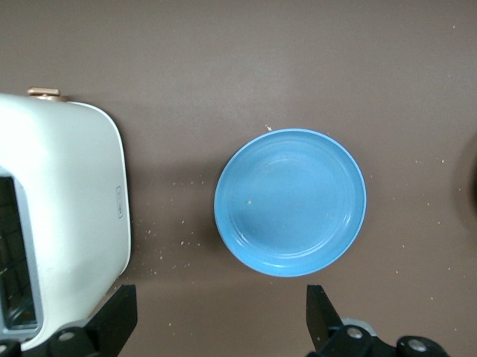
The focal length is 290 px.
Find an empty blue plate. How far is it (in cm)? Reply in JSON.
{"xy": [291, 201], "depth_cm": 39.2}
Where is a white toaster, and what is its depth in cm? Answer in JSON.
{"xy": [66, 215], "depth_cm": 22.9}
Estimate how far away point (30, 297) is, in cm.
25.2
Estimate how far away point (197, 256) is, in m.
0.404
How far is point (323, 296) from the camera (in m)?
0.133
